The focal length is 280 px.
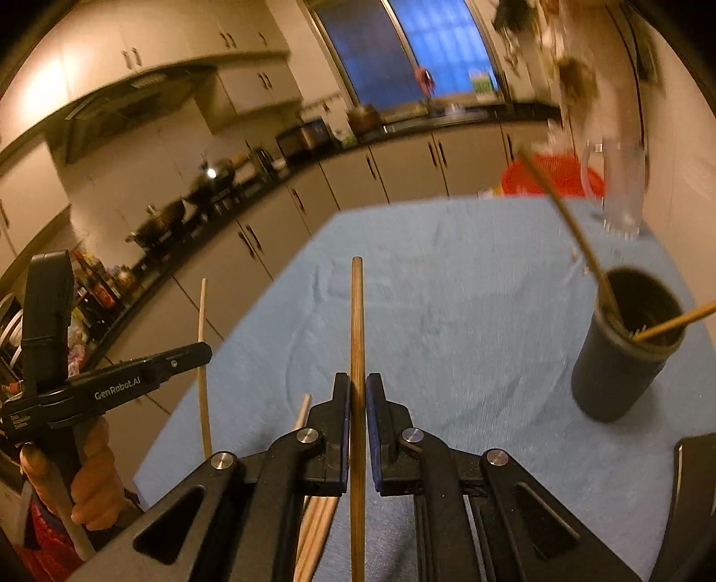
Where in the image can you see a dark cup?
(627, 353)

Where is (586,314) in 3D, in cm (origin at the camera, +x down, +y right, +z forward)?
(0.5, 25.4, 21.5)

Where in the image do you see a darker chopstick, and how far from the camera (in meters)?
[356,313], 0.143 meters

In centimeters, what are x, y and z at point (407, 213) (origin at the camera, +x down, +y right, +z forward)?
(-19.8, 11.3, 53.2)

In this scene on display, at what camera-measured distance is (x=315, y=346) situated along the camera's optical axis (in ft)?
1.09

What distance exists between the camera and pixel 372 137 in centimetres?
136.0

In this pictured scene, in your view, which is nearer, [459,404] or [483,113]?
[459,404]

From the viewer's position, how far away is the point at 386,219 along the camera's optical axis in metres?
0.54

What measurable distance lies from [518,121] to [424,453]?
1.49 meters

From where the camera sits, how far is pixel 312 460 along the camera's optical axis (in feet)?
0.24

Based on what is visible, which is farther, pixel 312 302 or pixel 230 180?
pixel 230 180

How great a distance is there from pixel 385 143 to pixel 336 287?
1.27 m

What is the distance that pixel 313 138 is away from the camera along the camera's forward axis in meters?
1.44

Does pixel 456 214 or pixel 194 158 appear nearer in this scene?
pixel 456 214

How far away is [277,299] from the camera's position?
1.477 feet

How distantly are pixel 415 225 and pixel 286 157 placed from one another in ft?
4.89

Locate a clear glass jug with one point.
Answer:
(622, 192)

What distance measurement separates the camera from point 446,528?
44 millimetres

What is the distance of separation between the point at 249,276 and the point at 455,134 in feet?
4.04

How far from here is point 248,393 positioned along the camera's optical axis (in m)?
0.31
